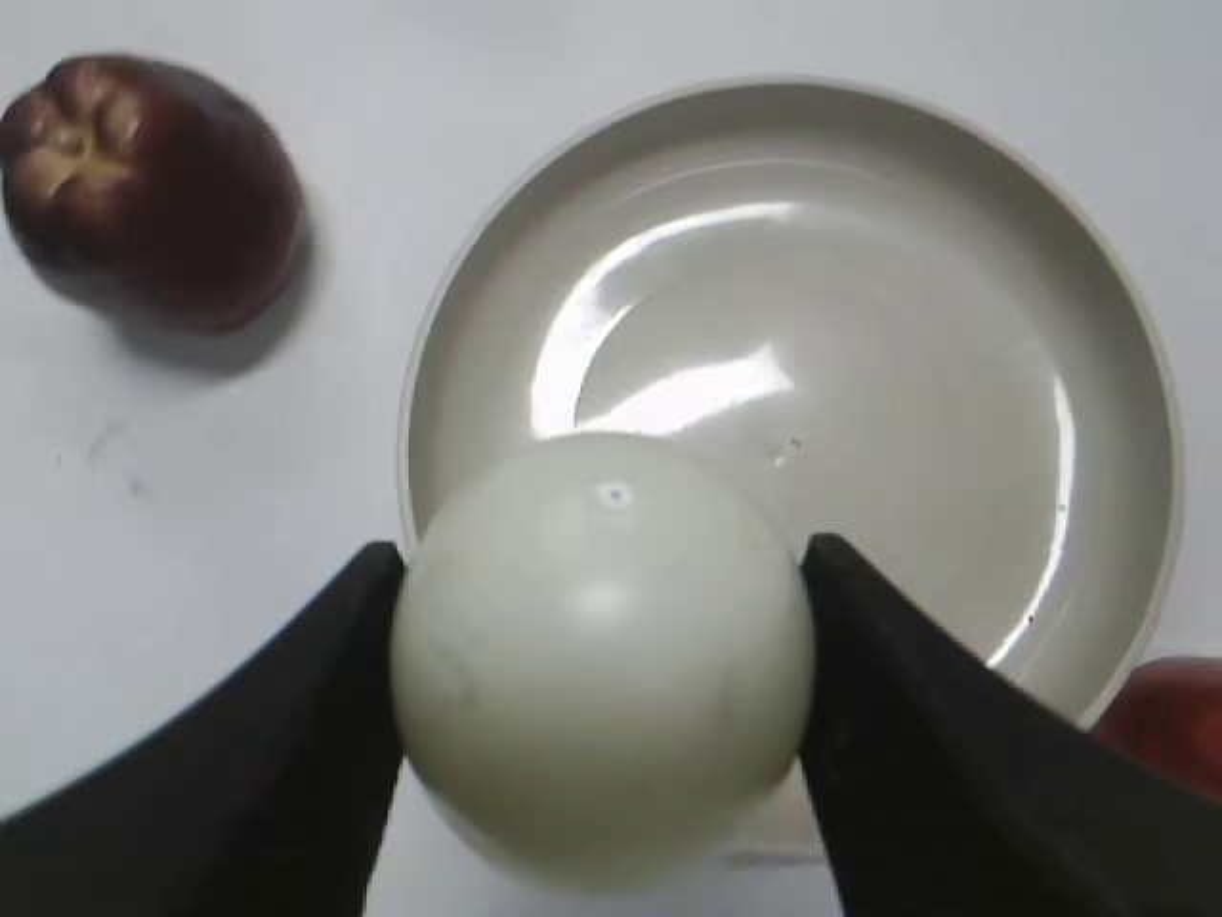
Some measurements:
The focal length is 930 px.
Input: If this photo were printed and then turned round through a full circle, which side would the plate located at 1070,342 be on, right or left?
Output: right
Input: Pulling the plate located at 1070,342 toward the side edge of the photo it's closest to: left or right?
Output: right
